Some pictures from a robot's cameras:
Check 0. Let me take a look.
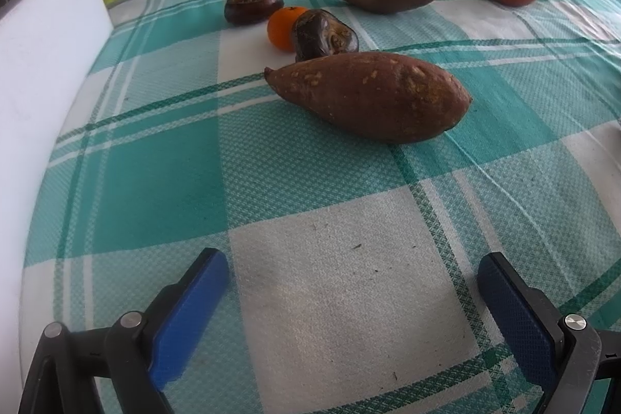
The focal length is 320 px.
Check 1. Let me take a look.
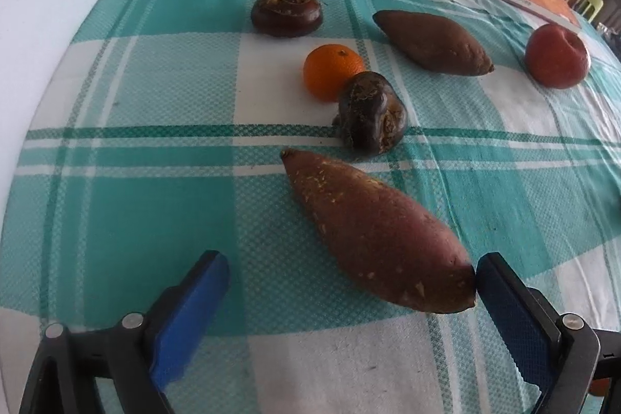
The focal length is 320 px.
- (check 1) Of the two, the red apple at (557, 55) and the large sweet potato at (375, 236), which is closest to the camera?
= large sweet potato
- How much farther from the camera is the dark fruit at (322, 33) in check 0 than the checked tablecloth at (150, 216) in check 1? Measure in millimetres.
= 41
